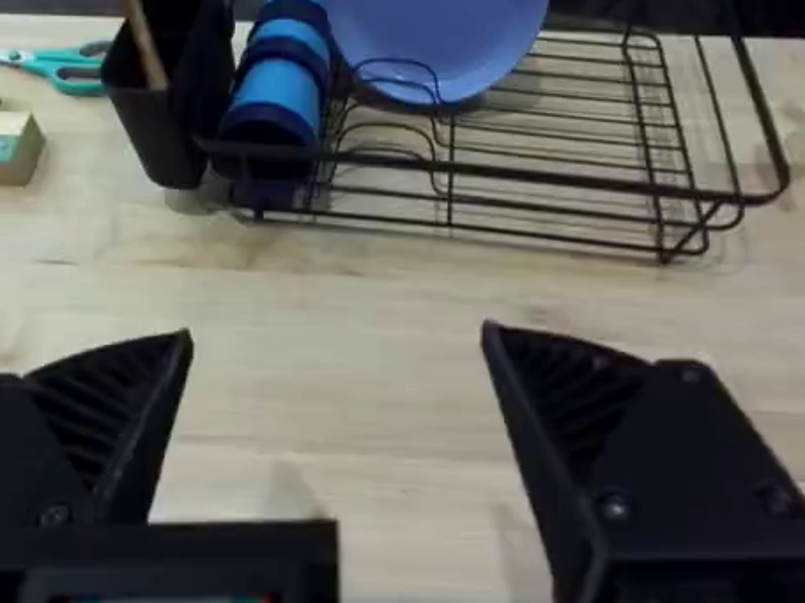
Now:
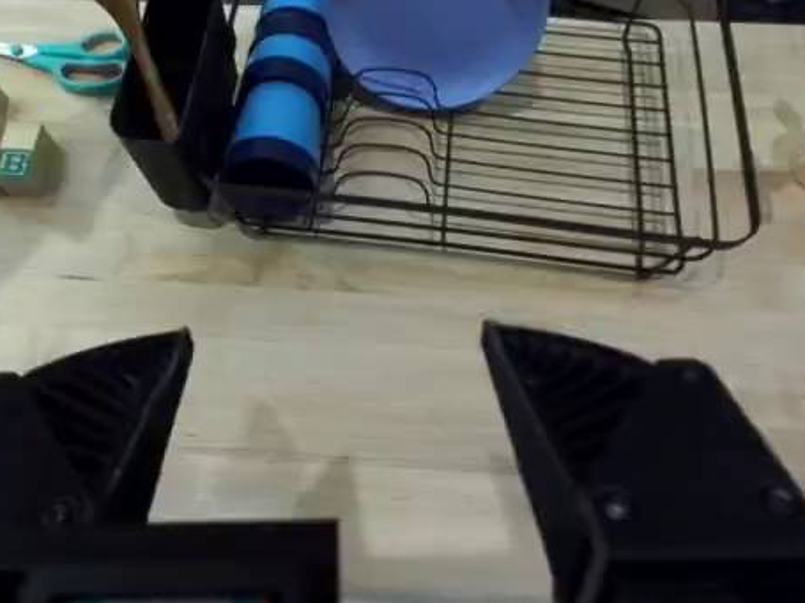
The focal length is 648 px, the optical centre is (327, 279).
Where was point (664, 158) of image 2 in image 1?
[675, 146]
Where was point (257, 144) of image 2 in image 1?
[256, 109]
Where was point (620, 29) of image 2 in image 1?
[617, 37]
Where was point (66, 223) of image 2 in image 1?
[48, 211]
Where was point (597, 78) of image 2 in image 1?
[597, 78]
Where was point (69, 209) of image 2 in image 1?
[53, 198]
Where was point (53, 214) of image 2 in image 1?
[36, 203]
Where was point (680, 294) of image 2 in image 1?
[705, 278]
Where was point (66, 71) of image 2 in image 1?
[63, 74]
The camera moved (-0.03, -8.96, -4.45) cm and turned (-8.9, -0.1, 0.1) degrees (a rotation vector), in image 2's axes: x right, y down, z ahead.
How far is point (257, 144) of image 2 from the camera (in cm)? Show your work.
Match in image 1: (256, 109)
Lens distortion: small
Without the rotation = (256, 109) rotated by (8.9, 0.1, -0.1) degrees = (253, -4)
Parallax in y = -4 - 144 = -148 px
Pixels from centre = -4 - 279 = -283 px
Depth = (focal length × move down - pixels from centre × move ahead) / parallax = (648 × (-8.96) - (-283) × (-4.45)) / (-148) = (-5806.08 - 1259.35) / (-148) = -7065.43 / (-148) = 47.7 cm
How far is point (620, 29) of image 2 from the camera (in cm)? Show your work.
Match in image 1: (617, 37)
Lens distortion: small
Without the rotation = (617, 37) rotated by (8.9, 0.1, -0.1) degrees = (640, -87)
Parallax in y = -87 - 29 = -116 px
Pixels from centre = -87 - 279 = -366 px
Depth = (focal length × move down - pixels from centre × move ahead) / parallax = (648 × (-8.96) - (-366) × (-4.45)) / (-116) = (-5806.08 - 1628.7) / (-116) = -7434.78 / (-116) = 64.1 cm
